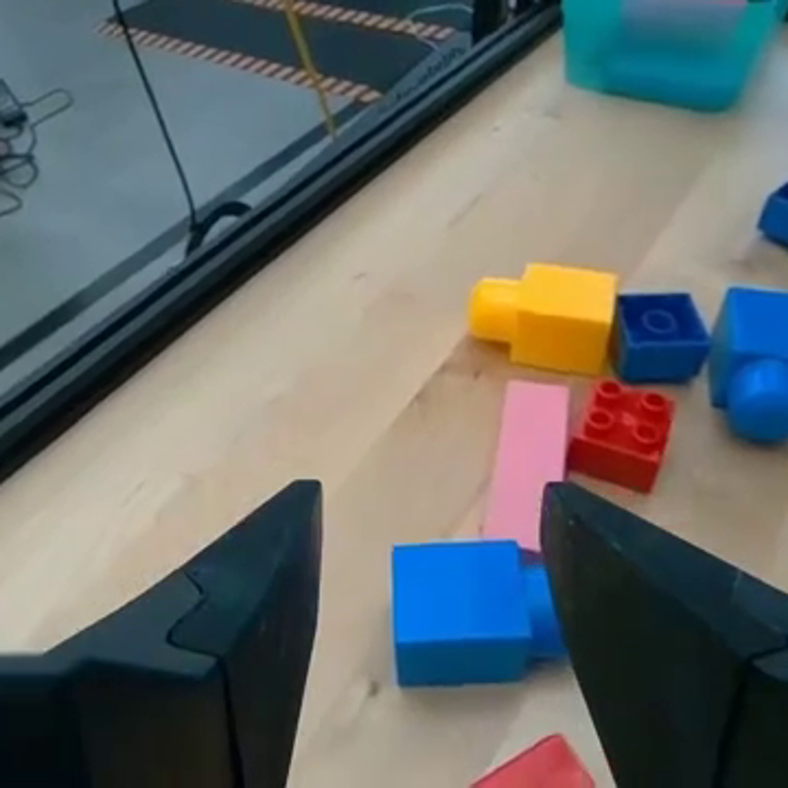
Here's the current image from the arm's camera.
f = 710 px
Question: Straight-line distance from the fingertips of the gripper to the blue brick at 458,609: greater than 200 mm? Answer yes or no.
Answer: No

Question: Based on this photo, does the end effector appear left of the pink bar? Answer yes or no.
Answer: Yes

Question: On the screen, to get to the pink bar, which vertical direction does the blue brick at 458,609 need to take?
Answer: up

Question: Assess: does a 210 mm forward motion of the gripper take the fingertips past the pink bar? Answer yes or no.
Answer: Yes

